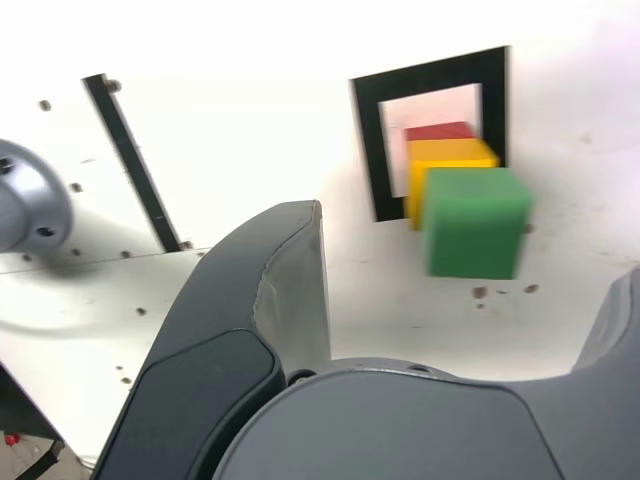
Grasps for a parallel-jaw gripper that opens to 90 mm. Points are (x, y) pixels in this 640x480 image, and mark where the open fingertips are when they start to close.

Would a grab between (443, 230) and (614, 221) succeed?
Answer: No

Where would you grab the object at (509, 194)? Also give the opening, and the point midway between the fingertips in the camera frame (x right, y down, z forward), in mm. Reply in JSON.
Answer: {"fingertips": [[392, 200], [536, 220]], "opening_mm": 71, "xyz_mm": [73, -15, 193]}

